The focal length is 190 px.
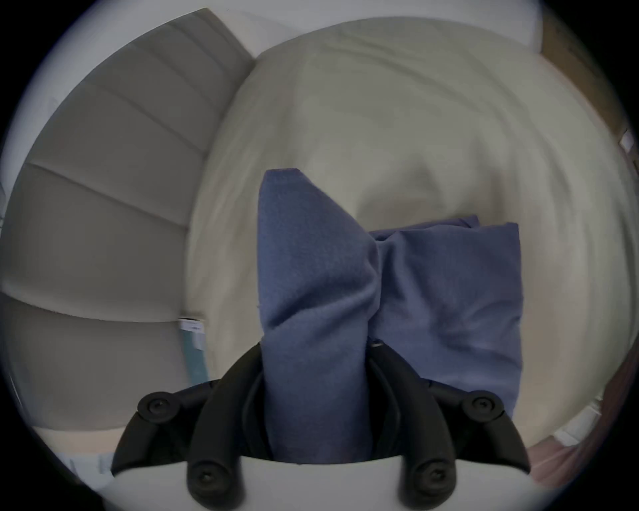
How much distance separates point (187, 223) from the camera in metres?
0.249

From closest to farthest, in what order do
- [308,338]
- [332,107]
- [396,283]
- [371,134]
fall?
1. [308,338]
2. [396,283]
3. [371,134]
4. [332,107]

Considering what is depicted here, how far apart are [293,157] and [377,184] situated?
0.371 feet

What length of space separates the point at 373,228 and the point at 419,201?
0.158ft

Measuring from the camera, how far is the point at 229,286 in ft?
0.694

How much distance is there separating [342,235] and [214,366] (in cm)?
25.4

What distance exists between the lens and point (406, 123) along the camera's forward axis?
0.535 feet

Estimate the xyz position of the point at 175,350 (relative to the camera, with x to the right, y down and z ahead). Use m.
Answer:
(-0.235, 0.152, 0.224)

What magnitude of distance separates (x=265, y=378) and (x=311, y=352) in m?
0.026

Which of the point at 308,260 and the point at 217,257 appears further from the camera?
the point at 217,257

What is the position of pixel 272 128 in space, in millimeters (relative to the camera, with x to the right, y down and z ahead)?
(-73, -198, 244)

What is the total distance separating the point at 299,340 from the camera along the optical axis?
70 millimetres

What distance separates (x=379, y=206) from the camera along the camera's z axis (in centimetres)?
15.8

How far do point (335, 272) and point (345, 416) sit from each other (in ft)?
0.215

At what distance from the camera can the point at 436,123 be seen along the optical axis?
15.0 centimetres

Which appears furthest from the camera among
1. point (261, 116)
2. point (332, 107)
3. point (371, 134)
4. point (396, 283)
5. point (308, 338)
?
point (261, 116)

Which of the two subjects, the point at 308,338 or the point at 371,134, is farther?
the point at 371,134

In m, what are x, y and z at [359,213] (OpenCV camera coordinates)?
(0.035, -0.039, 0.165)

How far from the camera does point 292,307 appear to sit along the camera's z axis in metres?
0.074

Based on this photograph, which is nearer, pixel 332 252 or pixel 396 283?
pixel 332 252

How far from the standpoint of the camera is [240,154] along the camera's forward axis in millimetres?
260

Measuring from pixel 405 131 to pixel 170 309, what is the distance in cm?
37.1

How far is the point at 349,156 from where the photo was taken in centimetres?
18.1
